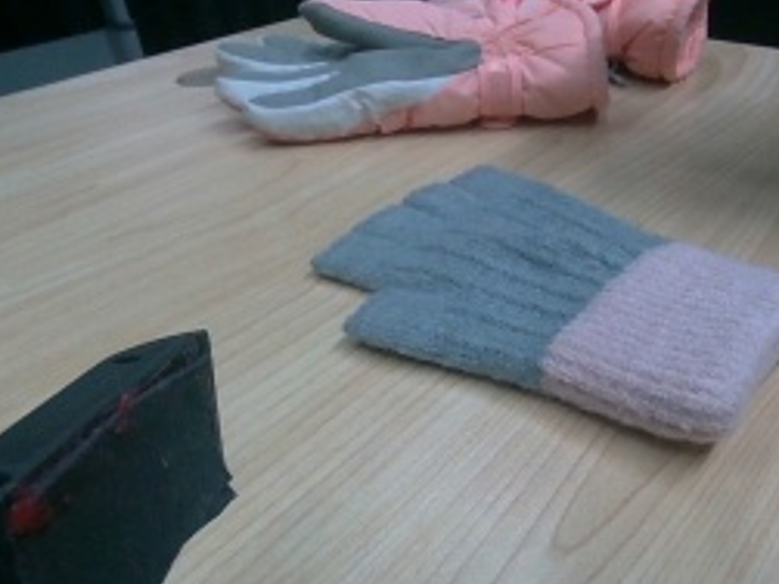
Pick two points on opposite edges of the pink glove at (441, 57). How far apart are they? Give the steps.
Real size: about 20.2 cm
Edges: (220, 78), (600, 43)
Size in the image = sqrt((600 - 220)^2 + (78 - 43)^2) = 382 px
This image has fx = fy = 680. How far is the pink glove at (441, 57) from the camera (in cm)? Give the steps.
Distance from the camera = focal length * real size / size in the image = 680 * 20.2 / 382 = 36.0 cm
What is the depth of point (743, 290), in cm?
19.4
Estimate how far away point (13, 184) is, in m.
0.321
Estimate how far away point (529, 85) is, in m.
0.336
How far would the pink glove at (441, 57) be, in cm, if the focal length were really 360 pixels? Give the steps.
Distance from the camera = focal length * real size / size in the image = 360 * 20.2 / 382 = 19.0 cm
